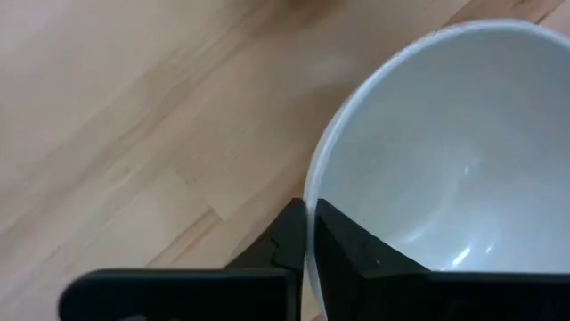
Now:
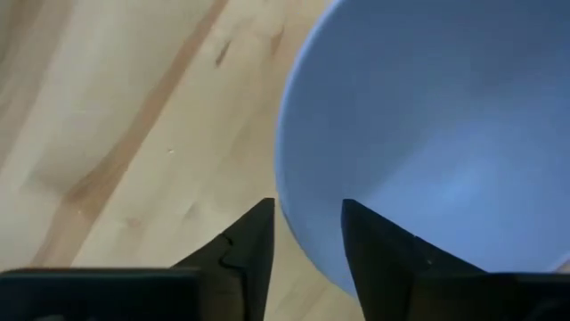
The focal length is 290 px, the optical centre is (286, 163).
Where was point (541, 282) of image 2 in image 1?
on the gripper
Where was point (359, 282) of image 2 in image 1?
on the gripper
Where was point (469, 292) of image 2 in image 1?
on the gripper
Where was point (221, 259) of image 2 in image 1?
on the gripper
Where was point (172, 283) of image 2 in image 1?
on the gripper
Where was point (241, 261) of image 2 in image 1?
on the gripper
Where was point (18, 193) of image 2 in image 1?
out of view
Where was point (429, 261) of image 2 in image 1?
on the gripper
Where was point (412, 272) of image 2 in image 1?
on the gripper
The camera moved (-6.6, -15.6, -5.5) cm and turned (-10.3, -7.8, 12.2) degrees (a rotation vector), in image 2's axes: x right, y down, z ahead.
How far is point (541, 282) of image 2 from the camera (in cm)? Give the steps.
Same point in image 1: it moves with the camera, so can't triangulate
Depth by eye: about 3.4 cm
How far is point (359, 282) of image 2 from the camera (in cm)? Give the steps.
Same point in image 1: it moves with the camera, so can't triangulate
Depth by eye: about 8.7 cm
